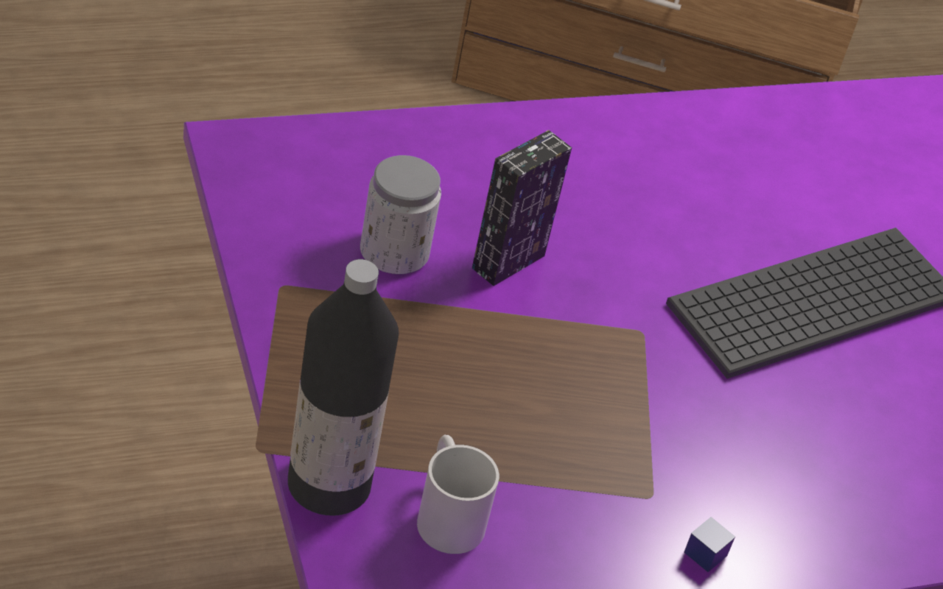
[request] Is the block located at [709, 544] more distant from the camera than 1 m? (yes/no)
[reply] Yes
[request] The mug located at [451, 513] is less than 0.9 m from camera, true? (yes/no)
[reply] No
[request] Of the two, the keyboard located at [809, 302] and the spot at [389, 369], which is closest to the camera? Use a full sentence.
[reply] From the camera's viewpoint, the closer of the keyboard located at [809, 302] and the spot at [389, 369] is the spot at [389, 369].
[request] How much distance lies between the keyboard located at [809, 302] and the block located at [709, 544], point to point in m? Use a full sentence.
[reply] distance from the keyboard located at [809, 302] to the block located at [709, 544] is roughly 0.43 m
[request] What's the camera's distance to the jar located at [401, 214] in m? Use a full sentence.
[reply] The camera sees the jar located at [401, 214] at a depth of 2.04 m.
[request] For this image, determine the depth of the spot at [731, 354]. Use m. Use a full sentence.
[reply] The picture puts the spot at [731, 354] at a depth of 2.08 m.
